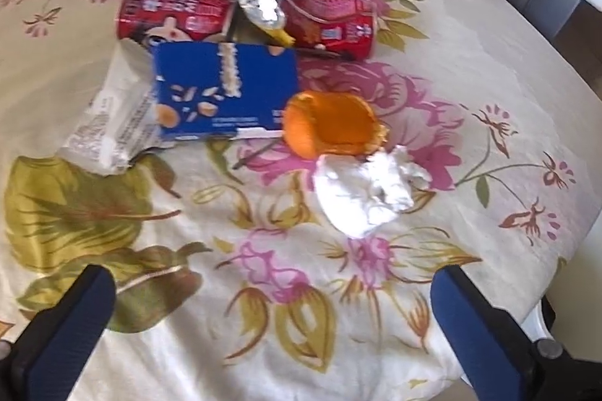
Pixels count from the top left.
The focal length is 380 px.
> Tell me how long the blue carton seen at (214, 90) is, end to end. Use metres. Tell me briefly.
Maybe 0.089 m.
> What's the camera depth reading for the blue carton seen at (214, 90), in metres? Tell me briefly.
Roughly 0.223 m.
